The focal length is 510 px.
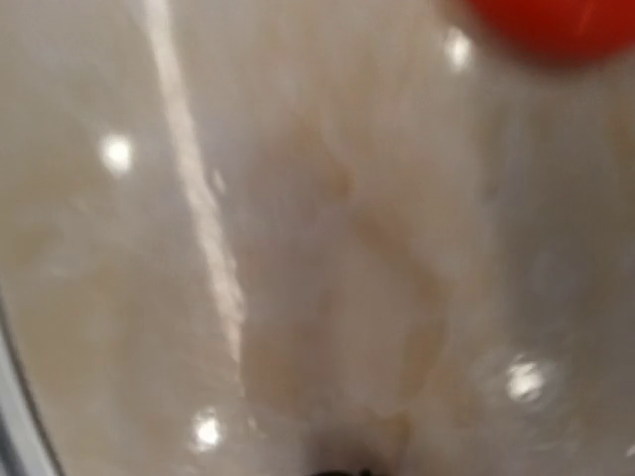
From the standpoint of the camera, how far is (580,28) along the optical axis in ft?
0.270

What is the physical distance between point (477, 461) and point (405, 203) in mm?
60

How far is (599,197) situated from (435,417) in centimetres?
5.7

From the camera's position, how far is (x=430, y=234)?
0.098 m

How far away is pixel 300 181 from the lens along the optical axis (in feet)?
0.323

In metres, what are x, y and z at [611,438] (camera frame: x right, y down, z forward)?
(0.069, 0.046, 0.102)

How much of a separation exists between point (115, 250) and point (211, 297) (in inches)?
0.92

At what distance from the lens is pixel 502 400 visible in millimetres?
102

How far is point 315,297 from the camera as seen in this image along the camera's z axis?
102 mm

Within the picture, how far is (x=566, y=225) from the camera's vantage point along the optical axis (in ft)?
0.312

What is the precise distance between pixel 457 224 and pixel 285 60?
46mm

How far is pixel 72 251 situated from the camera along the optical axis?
0.105m

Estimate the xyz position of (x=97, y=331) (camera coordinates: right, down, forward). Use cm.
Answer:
(-4.8, 2.1, 10.8)

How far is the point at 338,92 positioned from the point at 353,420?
6.8 centimetres

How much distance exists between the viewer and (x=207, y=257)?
0.336ft

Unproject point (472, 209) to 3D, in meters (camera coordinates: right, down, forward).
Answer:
(0.031, -0.006, 0.096)

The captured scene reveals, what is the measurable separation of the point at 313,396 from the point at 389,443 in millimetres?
20

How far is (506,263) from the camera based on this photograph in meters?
0.097
